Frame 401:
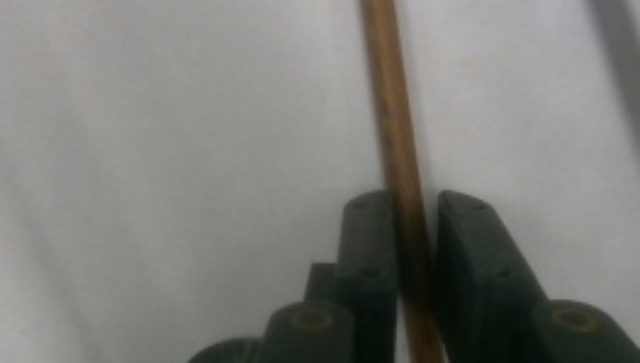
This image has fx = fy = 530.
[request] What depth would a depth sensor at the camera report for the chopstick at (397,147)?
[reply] approx. 0.105 metres
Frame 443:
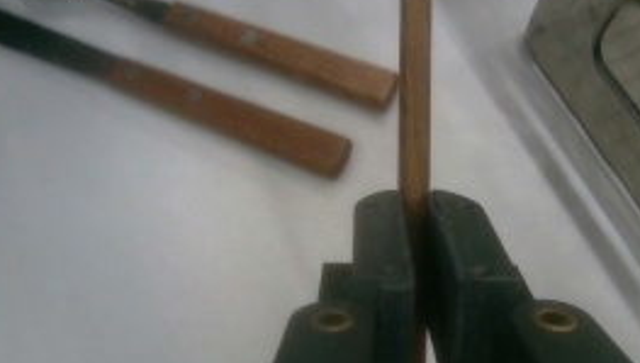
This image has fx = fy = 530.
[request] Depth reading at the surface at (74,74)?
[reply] approx. 0.221 metres
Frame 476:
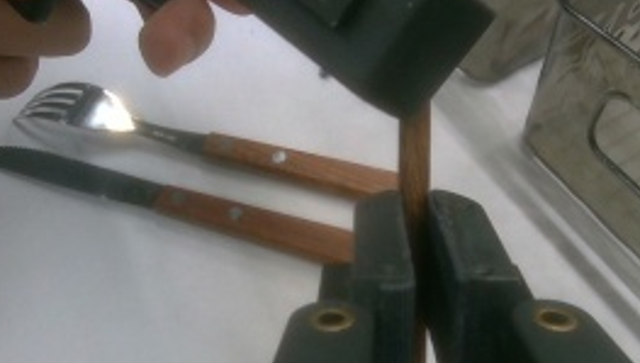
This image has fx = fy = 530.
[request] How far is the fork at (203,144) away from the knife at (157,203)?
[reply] approx. 0.034 metres
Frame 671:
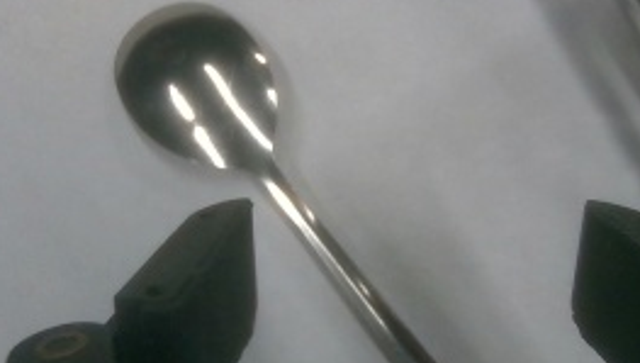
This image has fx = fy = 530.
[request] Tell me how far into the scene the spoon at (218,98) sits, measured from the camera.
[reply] approx. 0.146 metres
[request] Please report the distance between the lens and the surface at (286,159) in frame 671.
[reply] approx. 0.144 metres
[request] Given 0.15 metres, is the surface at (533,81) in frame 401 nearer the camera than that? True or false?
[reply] true
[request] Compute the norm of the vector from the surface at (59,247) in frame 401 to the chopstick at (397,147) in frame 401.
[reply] approx. 0.073 metres
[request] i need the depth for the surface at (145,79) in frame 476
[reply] approx. 0.284 metres
